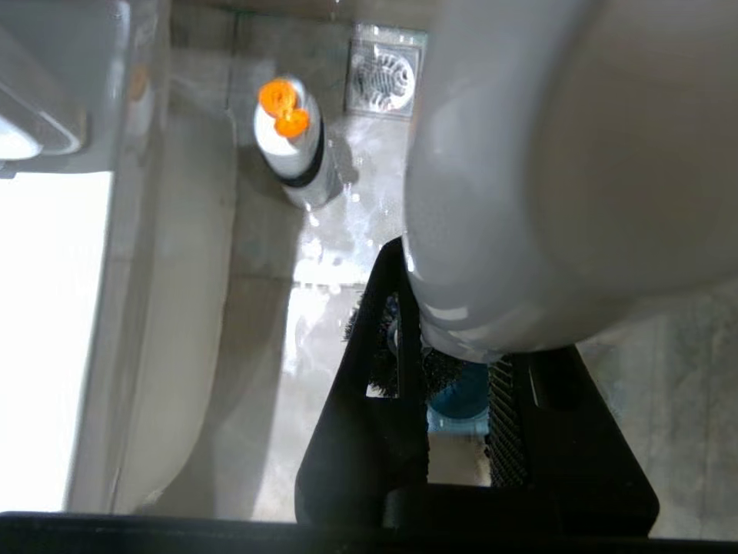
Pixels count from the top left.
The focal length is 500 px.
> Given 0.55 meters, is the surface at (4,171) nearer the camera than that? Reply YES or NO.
YES
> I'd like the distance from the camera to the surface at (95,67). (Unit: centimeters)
~25.9 centimeters
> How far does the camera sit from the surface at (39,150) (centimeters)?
~24.2 centimeters
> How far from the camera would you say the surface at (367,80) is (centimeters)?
~70.5 centimeters
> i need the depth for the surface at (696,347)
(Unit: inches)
~26.1 inches
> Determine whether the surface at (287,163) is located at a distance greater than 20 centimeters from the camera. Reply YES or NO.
YES
